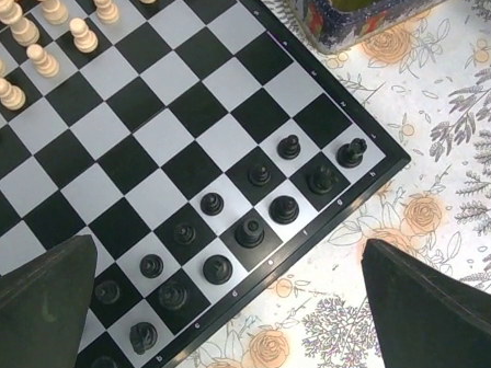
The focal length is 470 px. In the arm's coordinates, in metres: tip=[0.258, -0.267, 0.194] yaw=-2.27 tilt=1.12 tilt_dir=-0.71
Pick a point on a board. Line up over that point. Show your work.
Board: at (144, 133)
Spot straight below the gripper: (228, 279)
Offset right in the picture ~ -0.060 m
Offset up in the picture ~ 0.101 m
Picture right, in the arm's axes = (cos(yaw), sin(yaw)) = (cos(-2.27), sin(-2.27)) = (-0.644, -0.765)
Picture up, in the arm's axes = (-sin(yaw), cos(yaw)) = (0.765, -0.644)
Move = offset right * picture right + offset up * picture up = -0.060 * (-0.644, -0.765) + 0.101 * (0.765, -0.644) = (0.116, -0.019) m
Goal = tip + move = (0.258, -0.267) + (0.116, -0.019) = (0.374, -0.286) m
Distance to move = sqrt(0.116**2 + (-0.019)**2) = 0.118 m
Lined up before moving (within 0.02 m)? 0.118 >= 0.02, so no
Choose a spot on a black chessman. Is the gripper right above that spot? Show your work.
Black chessman: at (350, 154)
Spot straight below the gripper: (228, 279)
Offset right in the picture ~ 0.080 m
Offset up in the picture ~ 0.080 m
Picture right, in the arm's axes = (cos(yaw), sin(yaw)) = (cos(-2.27), sin(-2.27)) = (-0.644, -0.765)
Picture up, in the arm's axes = (-sin(yaw), cos(yaw)) = (0.765, -0.644)
Move = offset right * picture right + offset up * picture up = 0.080 * (-0.644, -0.765) + 0.080 * (0.765, -0.644) = (0.010, -0.113) m
Goal = tip + move = (0.258, -0.267) + (0.010, -0.113) = (0.268, -0.380) m
Distance to move = sqrt(0.010**2 + (-0.113)**2) = 0.113 m
Lined up (within 0.02 m)? 0.113 >= 0.02, so no
